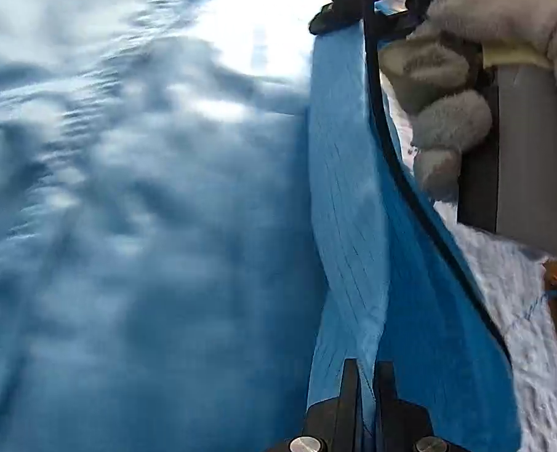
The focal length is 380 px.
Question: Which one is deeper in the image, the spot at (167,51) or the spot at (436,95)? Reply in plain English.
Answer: The spot at (167,51), by depth.

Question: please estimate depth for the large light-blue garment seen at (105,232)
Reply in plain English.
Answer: Roughly 7.0 in.

